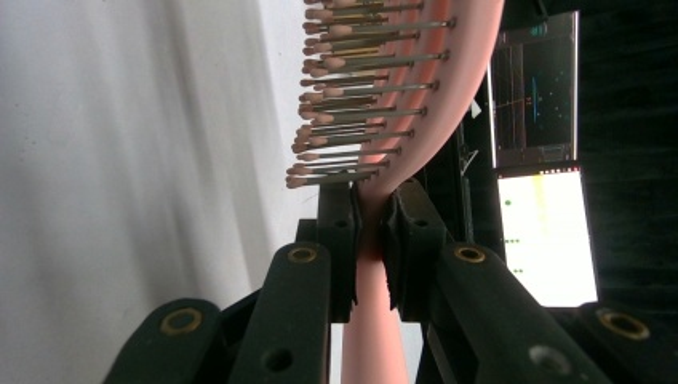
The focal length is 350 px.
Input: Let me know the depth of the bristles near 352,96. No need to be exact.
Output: 85 millimeters
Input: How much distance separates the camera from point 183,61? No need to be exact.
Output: 112 millimeters
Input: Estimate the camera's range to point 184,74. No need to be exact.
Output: 112 millimeters
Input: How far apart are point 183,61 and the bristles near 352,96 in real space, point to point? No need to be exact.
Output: 63 millimeters
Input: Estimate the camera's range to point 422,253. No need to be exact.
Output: 78 millimeters
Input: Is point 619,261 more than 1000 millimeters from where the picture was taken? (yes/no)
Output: yes
